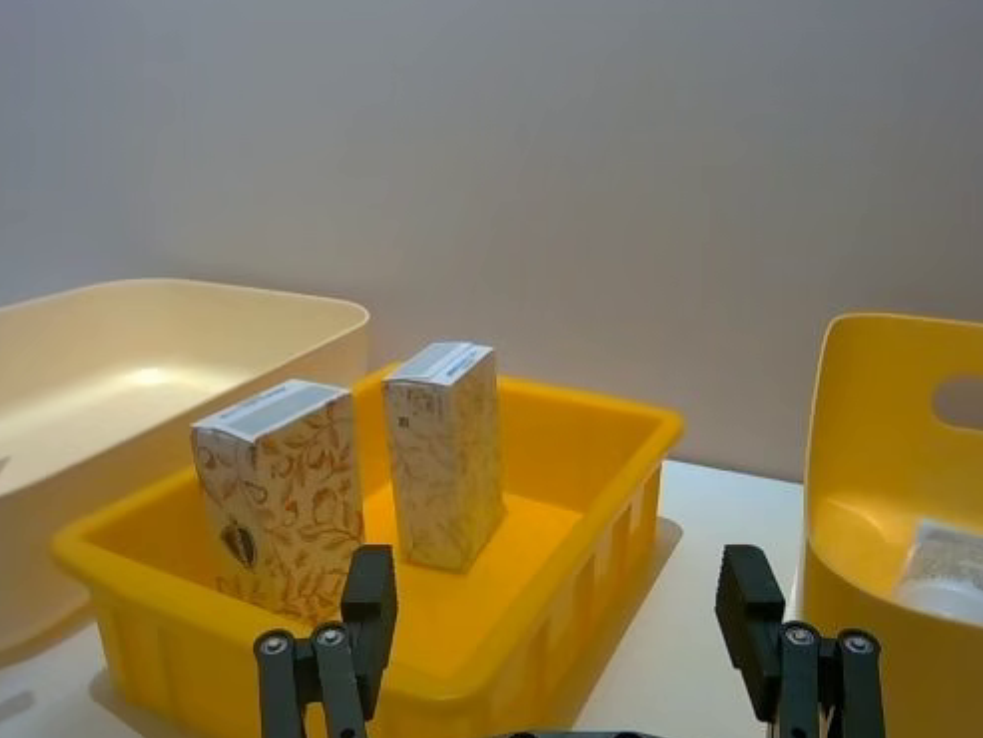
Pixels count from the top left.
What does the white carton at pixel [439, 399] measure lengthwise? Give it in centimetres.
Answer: 11.2
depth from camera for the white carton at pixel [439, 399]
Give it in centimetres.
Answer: 35.3
